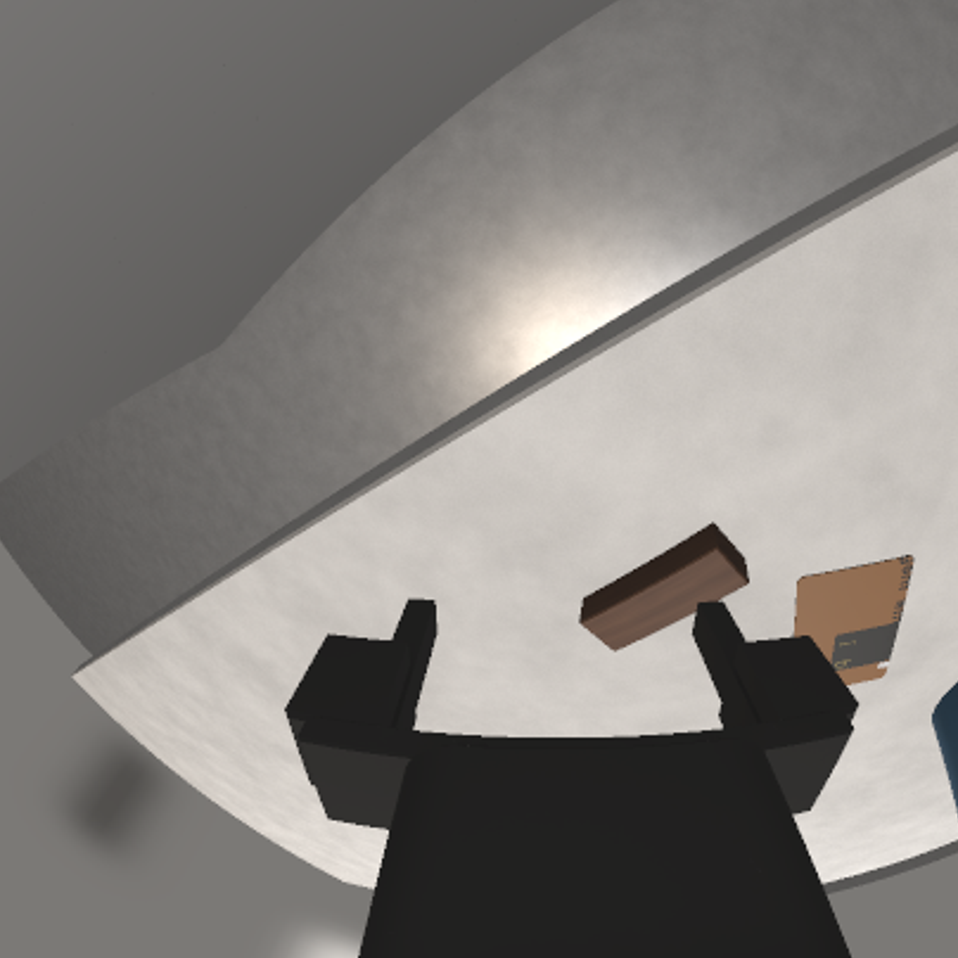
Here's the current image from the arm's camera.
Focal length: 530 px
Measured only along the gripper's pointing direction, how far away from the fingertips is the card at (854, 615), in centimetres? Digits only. 6.2
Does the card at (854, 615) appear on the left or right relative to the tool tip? right
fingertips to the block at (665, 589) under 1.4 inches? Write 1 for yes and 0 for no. 0
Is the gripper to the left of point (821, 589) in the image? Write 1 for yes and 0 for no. 1
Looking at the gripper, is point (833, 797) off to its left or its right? right
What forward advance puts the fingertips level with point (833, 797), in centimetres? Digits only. 9.5
